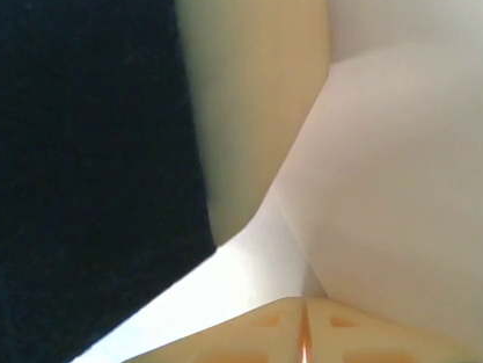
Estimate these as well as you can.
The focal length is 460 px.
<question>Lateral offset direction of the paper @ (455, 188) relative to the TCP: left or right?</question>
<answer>Should be right.</answer>
